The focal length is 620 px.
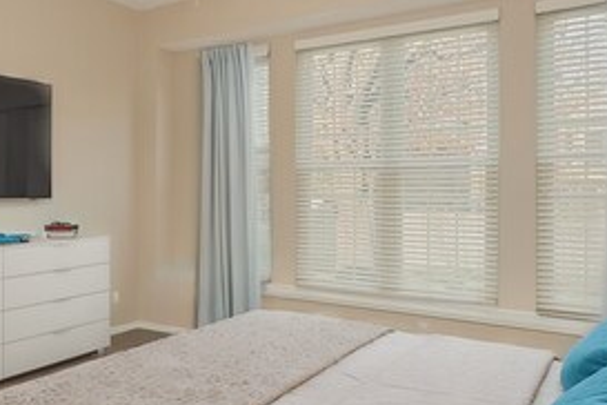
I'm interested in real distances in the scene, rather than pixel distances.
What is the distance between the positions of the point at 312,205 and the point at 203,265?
1.05 metres

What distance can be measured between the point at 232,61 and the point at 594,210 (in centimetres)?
273

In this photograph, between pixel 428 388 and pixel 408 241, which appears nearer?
pixel 428 388

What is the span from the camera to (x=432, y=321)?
4.71 meters

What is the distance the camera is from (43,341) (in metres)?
4.01

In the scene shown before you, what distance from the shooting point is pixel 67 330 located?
422 centimetres

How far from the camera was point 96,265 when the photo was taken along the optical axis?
448 cm

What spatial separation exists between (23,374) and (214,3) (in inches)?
128

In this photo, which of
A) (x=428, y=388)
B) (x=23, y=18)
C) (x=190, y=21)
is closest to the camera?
(x=428, y=388)

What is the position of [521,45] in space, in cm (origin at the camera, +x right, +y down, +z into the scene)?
(132, -101, 446)

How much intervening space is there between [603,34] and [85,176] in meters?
3.70

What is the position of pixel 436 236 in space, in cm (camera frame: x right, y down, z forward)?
(87, 24, 480)

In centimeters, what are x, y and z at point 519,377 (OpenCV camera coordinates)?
(75, 65, 261)

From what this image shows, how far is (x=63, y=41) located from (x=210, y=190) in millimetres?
1736

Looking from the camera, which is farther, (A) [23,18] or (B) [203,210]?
(B) [203,210]

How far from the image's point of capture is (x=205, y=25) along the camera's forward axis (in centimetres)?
509

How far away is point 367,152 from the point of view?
194 inches

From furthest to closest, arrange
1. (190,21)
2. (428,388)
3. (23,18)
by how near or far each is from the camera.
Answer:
(190,21)
(23,18)
(428,388)

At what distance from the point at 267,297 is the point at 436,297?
4.17ft

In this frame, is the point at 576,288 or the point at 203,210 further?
the point at 203,210

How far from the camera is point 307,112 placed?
510 cm

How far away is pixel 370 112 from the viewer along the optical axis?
4.91m

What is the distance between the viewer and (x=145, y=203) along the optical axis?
5481mm
